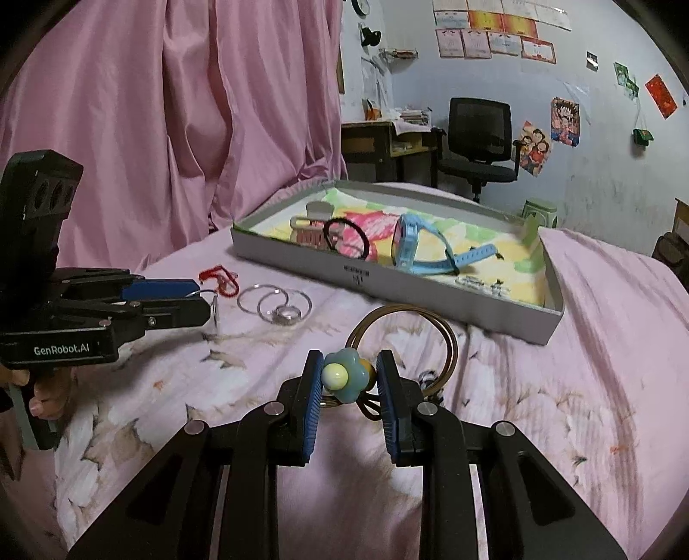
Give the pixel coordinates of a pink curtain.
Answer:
(151, 129)

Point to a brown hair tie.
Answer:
[451,343]

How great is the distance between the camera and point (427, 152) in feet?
5.782

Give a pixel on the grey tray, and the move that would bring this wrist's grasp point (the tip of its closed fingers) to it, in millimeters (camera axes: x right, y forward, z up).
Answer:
(388,280), offset (32, 82, 44)

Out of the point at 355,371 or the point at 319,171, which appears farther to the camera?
the point at 319,171

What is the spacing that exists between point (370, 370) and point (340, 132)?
1080mm

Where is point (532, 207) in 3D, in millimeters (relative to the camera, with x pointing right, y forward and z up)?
(1273, 1426, 568)

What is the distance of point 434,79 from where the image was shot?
144.5cm

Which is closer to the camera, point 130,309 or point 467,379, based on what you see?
point 130,309

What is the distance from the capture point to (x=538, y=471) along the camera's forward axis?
44 millimetres

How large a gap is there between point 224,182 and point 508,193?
6.299 feet

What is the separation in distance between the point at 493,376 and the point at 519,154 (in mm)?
1692

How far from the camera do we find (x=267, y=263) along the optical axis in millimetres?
271

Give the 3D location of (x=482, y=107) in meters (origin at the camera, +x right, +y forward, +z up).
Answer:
(0.927, 1.313, 1.246)

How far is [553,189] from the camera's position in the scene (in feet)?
4.709

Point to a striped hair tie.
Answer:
(426, 379)

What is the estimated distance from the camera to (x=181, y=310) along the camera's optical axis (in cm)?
12.6

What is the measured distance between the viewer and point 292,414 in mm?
75

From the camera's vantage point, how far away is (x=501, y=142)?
134.1 cm

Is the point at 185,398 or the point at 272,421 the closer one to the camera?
the point at 272,421

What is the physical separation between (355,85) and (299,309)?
5.367ft
